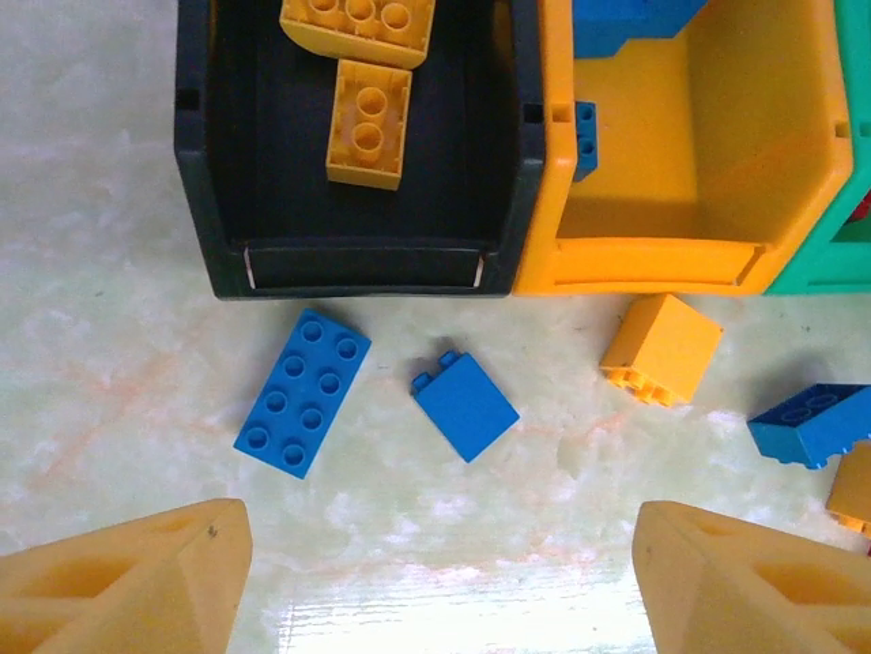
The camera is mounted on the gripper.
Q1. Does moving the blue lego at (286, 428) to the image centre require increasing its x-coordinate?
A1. yes

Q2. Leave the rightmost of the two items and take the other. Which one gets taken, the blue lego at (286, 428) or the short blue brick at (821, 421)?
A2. the blue lego

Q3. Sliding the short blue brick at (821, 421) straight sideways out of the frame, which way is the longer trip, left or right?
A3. left

